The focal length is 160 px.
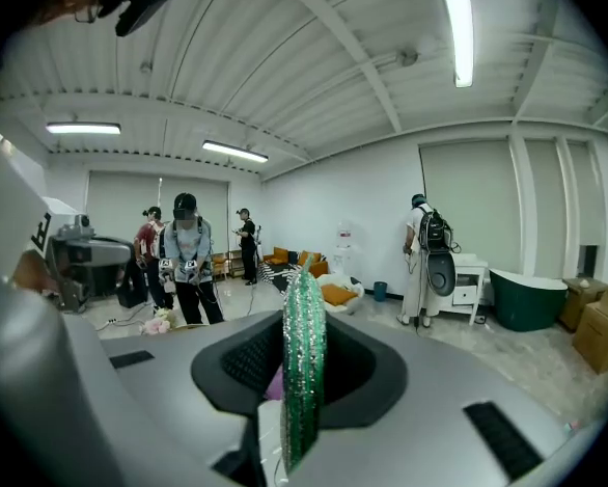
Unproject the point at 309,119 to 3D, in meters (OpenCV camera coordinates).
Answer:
(0.079, -1.865, 1.977)

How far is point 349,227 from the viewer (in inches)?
101.65

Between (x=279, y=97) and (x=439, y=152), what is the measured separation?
7.984 feet

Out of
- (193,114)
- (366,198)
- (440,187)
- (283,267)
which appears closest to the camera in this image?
(193,114)

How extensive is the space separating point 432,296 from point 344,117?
267.5 centimetres

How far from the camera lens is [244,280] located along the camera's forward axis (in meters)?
3.620

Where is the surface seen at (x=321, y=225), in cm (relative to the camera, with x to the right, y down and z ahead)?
(35.8, -36.8, 323.3)

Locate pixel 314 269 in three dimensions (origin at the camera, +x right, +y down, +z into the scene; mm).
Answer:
(204, 488, 2913)

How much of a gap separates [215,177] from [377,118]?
374.3cm

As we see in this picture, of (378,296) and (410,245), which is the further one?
(378,296)

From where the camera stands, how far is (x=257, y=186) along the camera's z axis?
14.229 feet

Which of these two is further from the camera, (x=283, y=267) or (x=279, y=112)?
(x=283, y=267)

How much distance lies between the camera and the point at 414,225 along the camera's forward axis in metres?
1.494

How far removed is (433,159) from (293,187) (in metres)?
2.945

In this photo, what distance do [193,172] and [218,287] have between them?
107.83 inches

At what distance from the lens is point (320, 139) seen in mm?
2546

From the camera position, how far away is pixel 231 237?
409.1 centimetres

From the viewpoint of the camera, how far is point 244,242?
10.896 ft

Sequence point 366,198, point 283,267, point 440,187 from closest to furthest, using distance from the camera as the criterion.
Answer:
point 440,187
point 366,198
point 283,267

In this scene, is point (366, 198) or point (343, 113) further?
point (366, 198)

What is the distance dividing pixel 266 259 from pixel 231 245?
1055 mm

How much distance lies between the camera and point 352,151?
2.595m

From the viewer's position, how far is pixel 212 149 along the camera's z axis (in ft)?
6.448
